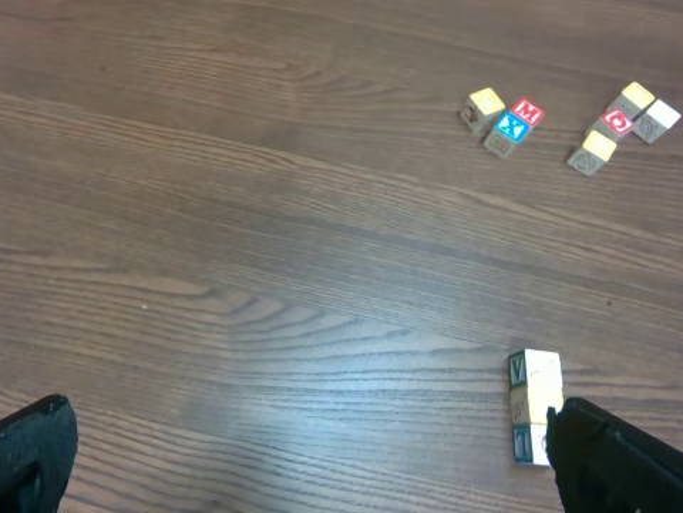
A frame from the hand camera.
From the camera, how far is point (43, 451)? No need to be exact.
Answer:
0.08 m
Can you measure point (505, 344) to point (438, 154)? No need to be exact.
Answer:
0.21 m
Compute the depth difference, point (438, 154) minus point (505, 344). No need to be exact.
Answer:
0.07 m
